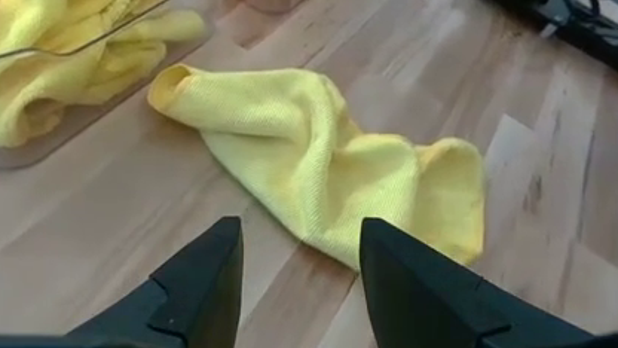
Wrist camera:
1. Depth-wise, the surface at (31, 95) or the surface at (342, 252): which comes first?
surface at (31, 95)
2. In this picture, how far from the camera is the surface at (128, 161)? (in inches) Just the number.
13
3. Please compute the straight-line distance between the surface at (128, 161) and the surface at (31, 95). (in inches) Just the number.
3
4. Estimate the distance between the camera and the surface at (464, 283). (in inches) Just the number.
3
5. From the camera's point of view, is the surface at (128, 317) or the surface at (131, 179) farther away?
surface at (131, 179)
